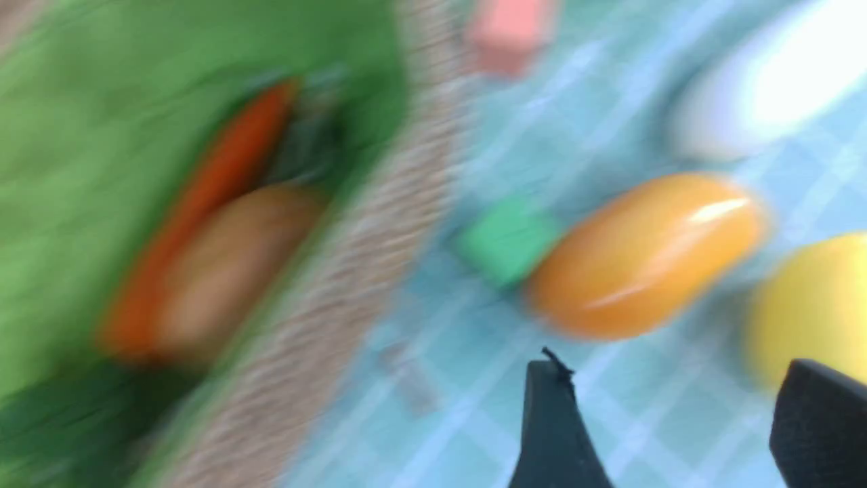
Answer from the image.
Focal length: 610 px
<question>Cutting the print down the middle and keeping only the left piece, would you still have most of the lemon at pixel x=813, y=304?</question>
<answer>no</answer>
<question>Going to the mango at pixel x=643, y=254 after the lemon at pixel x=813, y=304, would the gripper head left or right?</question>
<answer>left</answer>
